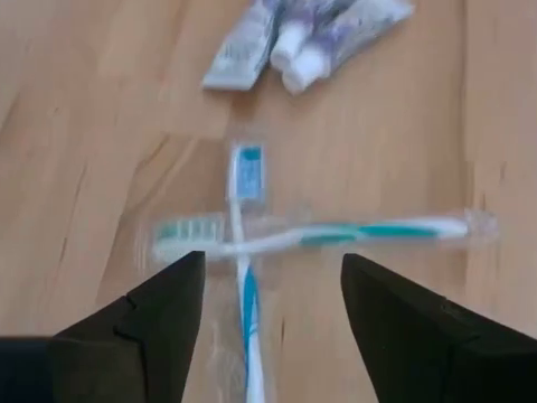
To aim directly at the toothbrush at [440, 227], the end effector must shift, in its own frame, down.
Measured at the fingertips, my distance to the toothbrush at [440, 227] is 12 cm.
